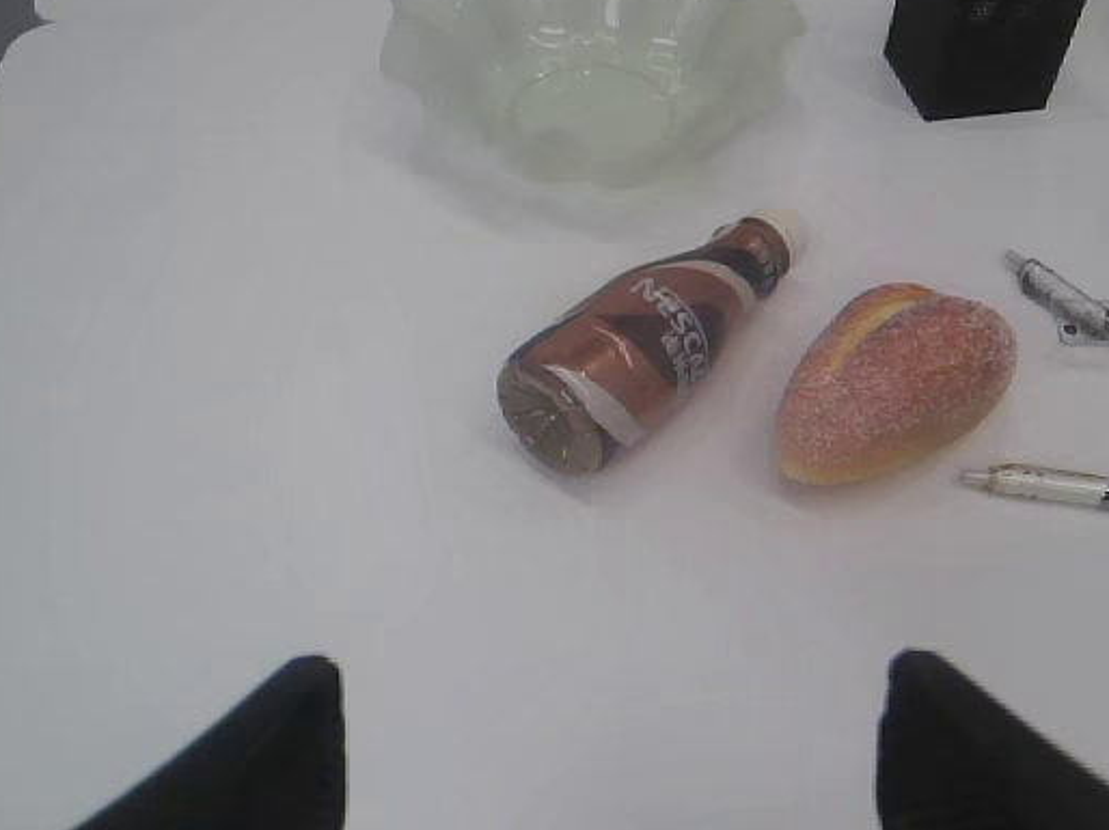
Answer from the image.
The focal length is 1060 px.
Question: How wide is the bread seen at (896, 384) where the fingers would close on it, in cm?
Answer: 6.5 cm

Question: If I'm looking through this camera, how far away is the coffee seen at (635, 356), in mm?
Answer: 408 mm

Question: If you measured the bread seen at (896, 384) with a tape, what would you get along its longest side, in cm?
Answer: 10.1 cm

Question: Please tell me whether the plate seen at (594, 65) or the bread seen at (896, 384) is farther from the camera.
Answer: the plate

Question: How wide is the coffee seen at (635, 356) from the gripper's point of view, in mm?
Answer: 56 mm

